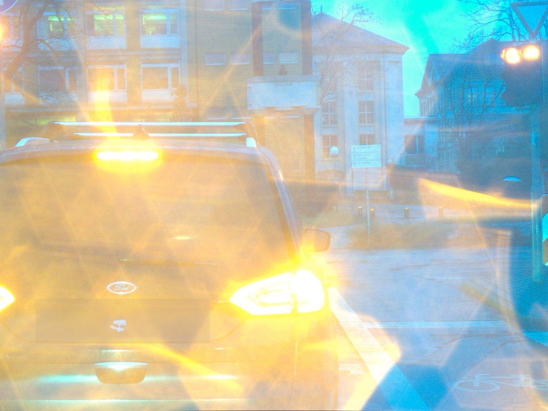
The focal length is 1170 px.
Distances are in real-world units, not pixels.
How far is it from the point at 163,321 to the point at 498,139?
8.39 meters

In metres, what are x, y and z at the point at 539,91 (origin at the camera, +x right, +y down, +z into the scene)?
(2.81, -1.20, 12.46)

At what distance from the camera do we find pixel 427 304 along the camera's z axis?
12.6 metres

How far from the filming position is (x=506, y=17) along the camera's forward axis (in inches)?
609

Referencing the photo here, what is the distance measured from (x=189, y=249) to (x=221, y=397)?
1.98 ft

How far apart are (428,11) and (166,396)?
11.7 meters

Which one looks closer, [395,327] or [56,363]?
[56,363]

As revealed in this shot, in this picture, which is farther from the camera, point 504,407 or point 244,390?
point 504,407

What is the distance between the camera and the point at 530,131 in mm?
12501

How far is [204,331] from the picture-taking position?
15.4 ft

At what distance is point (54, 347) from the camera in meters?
4.71

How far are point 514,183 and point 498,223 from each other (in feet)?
1.50

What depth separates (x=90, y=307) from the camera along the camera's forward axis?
15.5ft

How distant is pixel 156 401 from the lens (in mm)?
4676

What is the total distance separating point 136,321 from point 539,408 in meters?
8.45

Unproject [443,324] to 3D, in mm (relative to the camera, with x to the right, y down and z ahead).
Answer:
(1811, 1265, 12553)

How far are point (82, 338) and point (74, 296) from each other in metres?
0.17

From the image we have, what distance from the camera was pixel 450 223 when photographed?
12637mm

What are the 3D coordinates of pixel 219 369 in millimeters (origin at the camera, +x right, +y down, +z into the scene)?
(-214, 638, 4610)

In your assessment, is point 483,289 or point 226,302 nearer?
point 226,302

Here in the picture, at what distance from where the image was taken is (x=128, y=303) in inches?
186
